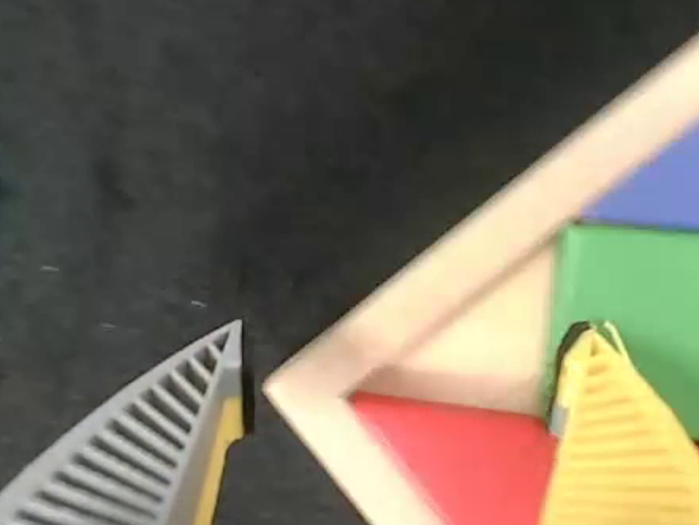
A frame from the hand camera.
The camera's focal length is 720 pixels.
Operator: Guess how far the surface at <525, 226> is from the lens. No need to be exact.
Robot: Looks like 13 cm.
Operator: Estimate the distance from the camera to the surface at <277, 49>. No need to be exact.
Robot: Around 13 cm.
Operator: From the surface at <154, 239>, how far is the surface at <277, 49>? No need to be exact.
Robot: Estimated: 4 cm.
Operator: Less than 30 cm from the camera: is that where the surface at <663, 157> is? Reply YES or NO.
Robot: YES.
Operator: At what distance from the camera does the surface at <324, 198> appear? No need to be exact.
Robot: Looks like 13 cm.
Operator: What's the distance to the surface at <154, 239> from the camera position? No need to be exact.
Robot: Roughly 13 cm.
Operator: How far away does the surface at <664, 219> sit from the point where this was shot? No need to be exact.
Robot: Somewhere near 13 cm.
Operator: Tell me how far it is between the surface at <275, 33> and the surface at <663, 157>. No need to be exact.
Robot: roughly 7 cm
